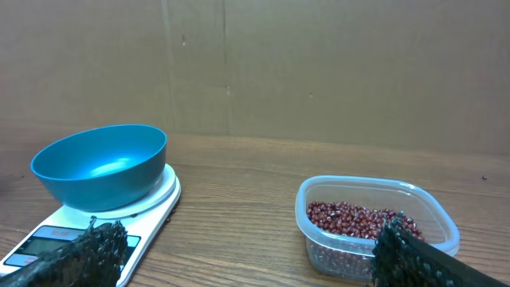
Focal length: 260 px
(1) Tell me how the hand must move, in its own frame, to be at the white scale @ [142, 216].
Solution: left 0.150 metres, then down 0.163 metres, then forward 0.201 metres
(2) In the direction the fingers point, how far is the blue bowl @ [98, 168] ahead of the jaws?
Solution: 0.285 metres
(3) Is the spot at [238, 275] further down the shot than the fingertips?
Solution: yes
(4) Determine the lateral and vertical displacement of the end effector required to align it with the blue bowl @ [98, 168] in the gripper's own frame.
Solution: left 0.250 metres, then down 0.139 metres
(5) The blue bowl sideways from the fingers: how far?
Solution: left 0.250 metres
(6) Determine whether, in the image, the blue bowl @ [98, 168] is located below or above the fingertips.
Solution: above
